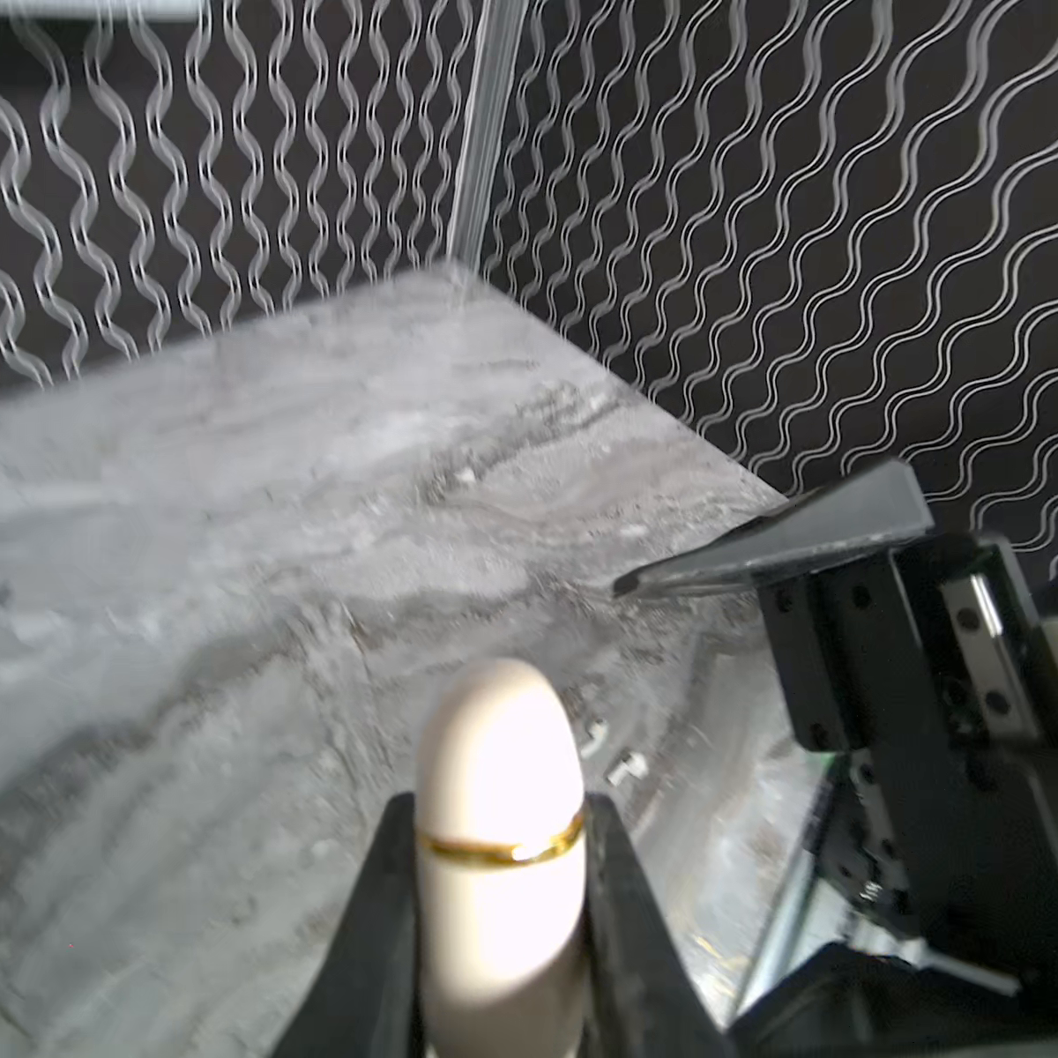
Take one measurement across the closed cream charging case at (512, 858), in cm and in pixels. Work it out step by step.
Real span ≈ 2.0 cm
Edges: (415, 861), (585, 857)
Span in the image = √((585 - 415)² + (861 - 857)²) = 170 px
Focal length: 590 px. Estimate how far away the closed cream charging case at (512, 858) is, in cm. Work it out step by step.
Depth = focal length × real span / span in the image = 590 × 2.0 / 170 = 6.9 cm
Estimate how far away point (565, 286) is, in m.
0.84
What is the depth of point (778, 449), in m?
0.73
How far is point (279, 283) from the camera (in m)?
0.72
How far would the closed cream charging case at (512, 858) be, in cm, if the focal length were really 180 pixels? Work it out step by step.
Depth = focal length × real span / span in the image = 180 × 2.0 / 170 = 2.1 cm
